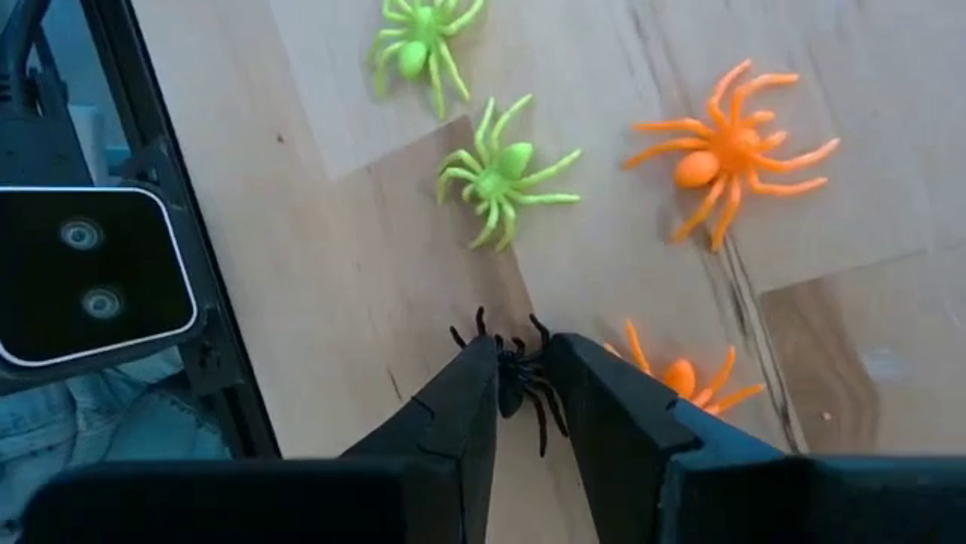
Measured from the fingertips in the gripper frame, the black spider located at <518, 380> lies 0.4 cm to the left, 0.6 cm down and 0.1 cm back.
